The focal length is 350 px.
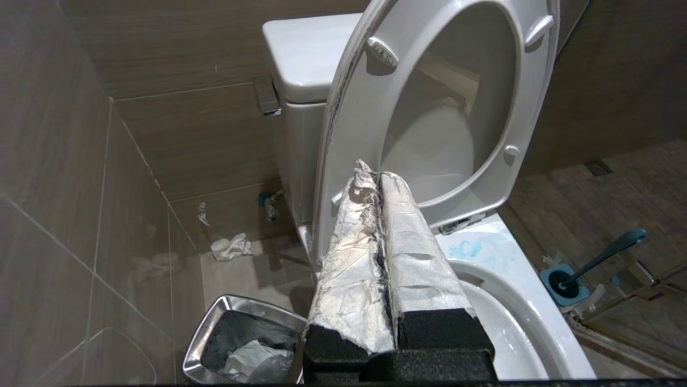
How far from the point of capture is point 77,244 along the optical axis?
405 mm

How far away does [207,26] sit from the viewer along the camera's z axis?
0.583 m

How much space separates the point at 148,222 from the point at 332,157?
0.463 meters

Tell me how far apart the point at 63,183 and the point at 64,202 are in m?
0.026

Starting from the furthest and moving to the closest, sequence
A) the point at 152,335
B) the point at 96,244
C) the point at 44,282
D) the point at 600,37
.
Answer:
the point at 600,37 > the point at 152,335 > the point at 96,244 > the point at 44,282

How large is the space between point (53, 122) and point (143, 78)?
0.766 feet

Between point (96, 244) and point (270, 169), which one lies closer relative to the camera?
point (96, 244)

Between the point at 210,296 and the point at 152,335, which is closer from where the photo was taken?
the point at 152,335

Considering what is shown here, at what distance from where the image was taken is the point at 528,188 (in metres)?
1.287

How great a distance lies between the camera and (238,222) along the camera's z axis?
104.0cm

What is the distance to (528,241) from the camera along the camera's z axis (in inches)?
44.42

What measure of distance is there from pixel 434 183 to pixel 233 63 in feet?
1.414

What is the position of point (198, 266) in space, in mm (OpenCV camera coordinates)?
(-457, 206, 1067)

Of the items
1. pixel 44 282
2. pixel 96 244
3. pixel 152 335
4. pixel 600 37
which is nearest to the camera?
pixel 44 282

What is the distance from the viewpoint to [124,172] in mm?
610

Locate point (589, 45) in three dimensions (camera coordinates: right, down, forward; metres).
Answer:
(0.634, -0.402, 0.899)

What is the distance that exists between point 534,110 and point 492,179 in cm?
13.7

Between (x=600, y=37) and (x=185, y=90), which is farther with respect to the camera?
(x=600, y=37)

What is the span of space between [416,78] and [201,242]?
2.874ft

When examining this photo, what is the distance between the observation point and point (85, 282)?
0.406 meters

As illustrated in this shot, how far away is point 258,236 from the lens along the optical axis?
1123mm

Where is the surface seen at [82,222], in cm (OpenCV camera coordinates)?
(-33.0, 2.9, 42.9)

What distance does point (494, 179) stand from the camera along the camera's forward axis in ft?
2.062
